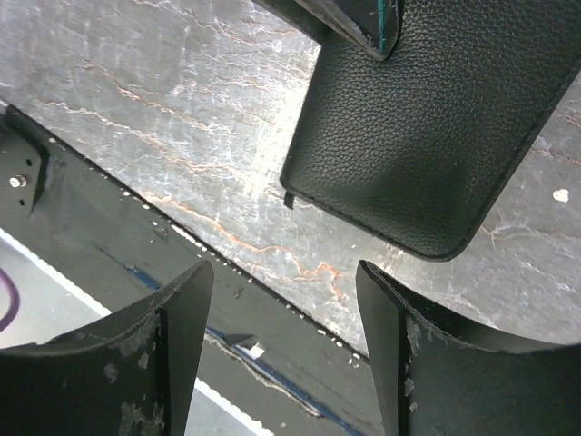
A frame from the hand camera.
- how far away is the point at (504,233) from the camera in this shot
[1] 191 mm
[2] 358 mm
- [1]
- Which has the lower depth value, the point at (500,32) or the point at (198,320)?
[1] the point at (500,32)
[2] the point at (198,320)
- [2]
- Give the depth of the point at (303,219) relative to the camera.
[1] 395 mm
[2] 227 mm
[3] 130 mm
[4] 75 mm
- [2]
